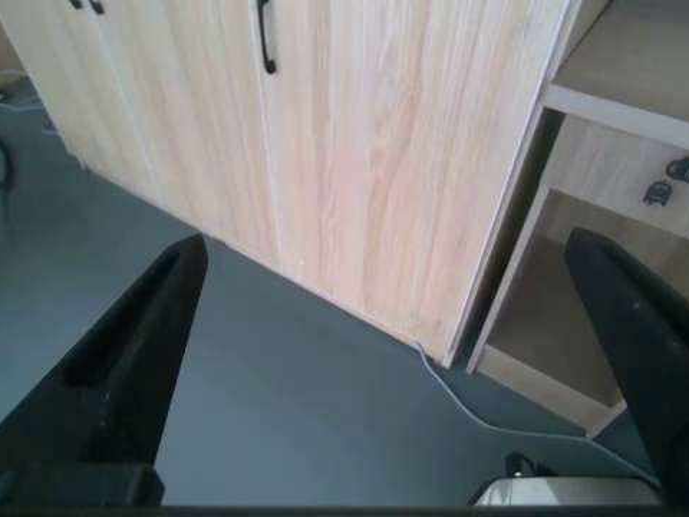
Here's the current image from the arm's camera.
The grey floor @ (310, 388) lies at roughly 107.2cm from the camera.
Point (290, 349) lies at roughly 113.2cm from the camera.
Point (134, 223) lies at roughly 134.3cm from the camera.
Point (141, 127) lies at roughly 109.6cm from the camera.
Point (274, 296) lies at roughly 122.8cm from the camera.
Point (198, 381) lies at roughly 108.2cm from the camera.
